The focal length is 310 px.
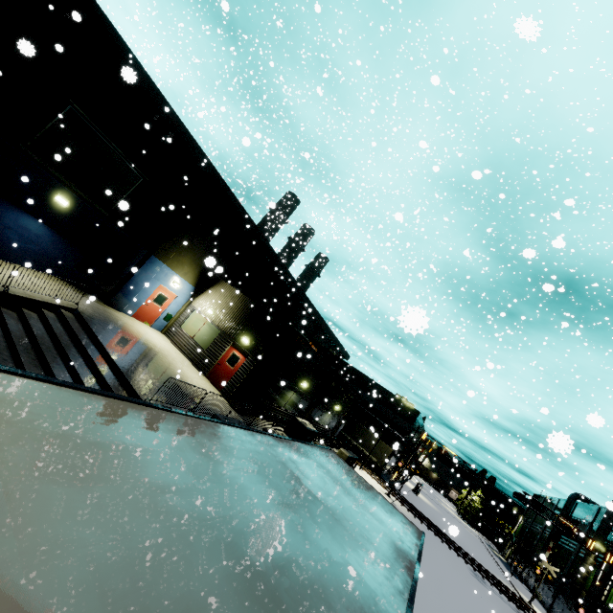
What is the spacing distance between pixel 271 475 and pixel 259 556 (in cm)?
150

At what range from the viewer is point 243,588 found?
1.73 m

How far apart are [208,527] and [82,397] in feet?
4.32

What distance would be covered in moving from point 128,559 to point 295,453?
4.06m

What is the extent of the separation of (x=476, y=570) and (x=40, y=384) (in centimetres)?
4252

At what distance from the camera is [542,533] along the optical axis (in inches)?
2080

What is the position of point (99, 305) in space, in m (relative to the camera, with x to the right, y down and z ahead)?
(-10.26, -0.07, 15.17)

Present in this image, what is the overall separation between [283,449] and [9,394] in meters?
3.78

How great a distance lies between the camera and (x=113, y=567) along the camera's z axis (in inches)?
52.1

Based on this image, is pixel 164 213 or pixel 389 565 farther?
pixel 164 213

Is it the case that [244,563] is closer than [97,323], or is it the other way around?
[244,563]

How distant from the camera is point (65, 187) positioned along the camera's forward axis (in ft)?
43.2

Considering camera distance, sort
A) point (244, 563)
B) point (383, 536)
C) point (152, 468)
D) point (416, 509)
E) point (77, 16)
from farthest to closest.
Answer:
point (416, 509)
point (77, 16)
point (383, 536)
point (152, 468)
point (244, 563)

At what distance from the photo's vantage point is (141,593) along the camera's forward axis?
4.28 ft

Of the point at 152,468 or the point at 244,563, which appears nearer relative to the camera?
the point at 244,563

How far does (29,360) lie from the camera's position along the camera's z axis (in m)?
8.90

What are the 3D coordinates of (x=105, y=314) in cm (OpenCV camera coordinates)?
(-948, 38, 1448)

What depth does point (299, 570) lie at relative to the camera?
7.39 ft

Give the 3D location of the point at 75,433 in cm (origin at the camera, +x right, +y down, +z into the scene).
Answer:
(-143, 79, 190)

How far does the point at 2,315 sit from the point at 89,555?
12828mm

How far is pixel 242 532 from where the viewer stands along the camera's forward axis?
2.19 metres

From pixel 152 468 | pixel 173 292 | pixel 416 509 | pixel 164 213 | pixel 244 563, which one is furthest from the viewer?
pixel 416 509

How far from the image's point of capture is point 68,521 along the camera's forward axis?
137 cm
